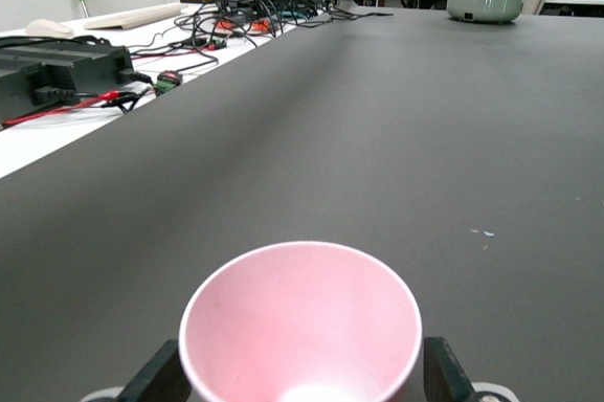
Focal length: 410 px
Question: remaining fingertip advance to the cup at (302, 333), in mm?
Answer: 9

